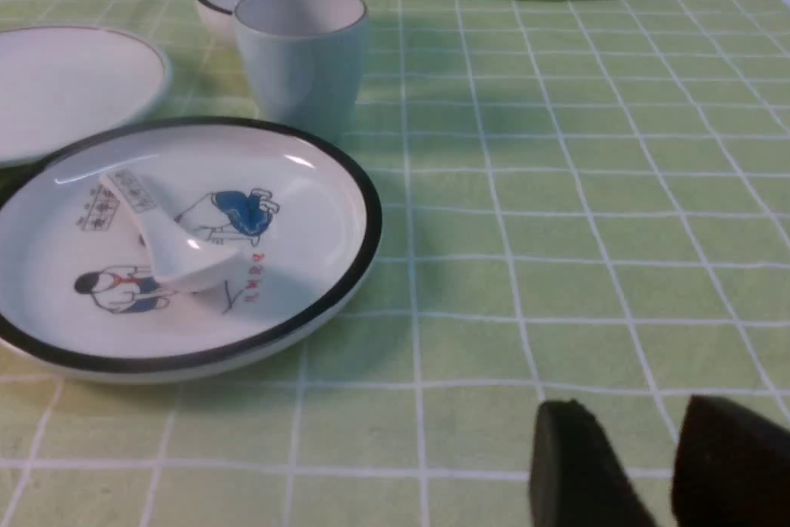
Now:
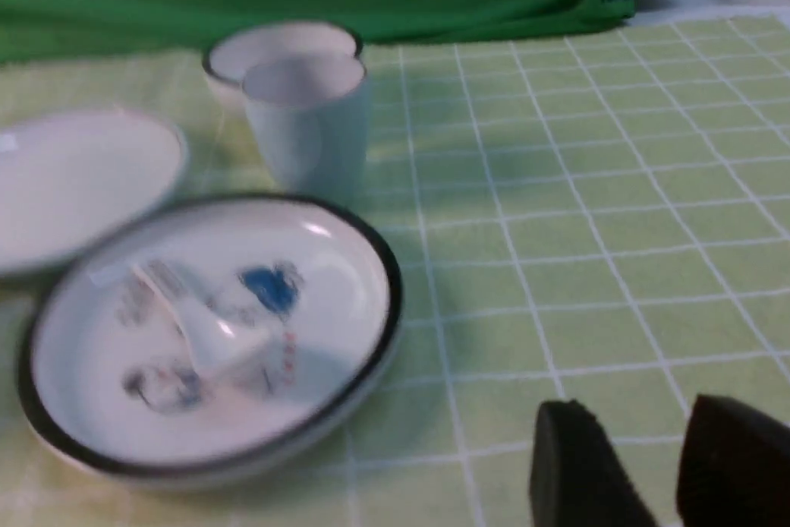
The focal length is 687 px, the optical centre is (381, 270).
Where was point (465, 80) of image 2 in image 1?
[464, 33]
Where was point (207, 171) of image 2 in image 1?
[189, 95]
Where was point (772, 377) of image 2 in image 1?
[738, 343]
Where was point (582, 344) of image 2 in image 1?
[552, 295]
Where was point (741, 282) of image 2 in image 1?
[718, 252]
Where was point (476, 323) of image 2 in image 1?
[449, 265]
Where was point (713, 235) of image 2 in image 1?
[696, 204]
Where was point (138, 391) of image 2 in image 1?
[89, 290]
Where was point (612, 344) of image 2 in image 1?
[583, 298]
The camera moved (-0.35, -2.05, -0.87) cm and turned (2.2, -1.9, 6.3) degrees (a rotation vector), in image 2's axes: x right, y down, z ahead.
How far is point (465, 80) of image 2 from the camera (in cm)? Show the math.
Same point in image 1: (464, 33)
Lens distortion: small
Without the rotation = (464, 33) rotated by (-2.2, 1.9, -6.3) degrees = (461, 52)
Disparity in y = 52 - 80 = -28 px
Pixels from centre = 52 - 270 = -218 px
Depth = (focal length · move down - pixels from centre · move ahead) / disparity = (687 · (-2.05) - (-218) · (-0.87)) / (-28) = (-1408.35 - 189.66) / (-28) = -1598.01 / (-28) = 57.1 cm
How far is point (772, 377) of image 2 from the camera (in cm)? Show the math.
Same point in image 1: (738, 343)
Lens distortion: small
Without the rotation = (738, 343) rotated by (-2.2, 1.9, -6.3) degrees = (776, 329)
Disparity in y = 329 - 377 = -48 px
Pixels from centre = 329 - 270 = 59 px
Depth = (focal length · move down - pixels from centre · move ahead) / disparity = (687 · (-2.05) - 59 · (-0.87)) / (-48) = (-1408.35 - (-51.33)) / (-48) = -1357.02 / (-48) = 28.3 cm
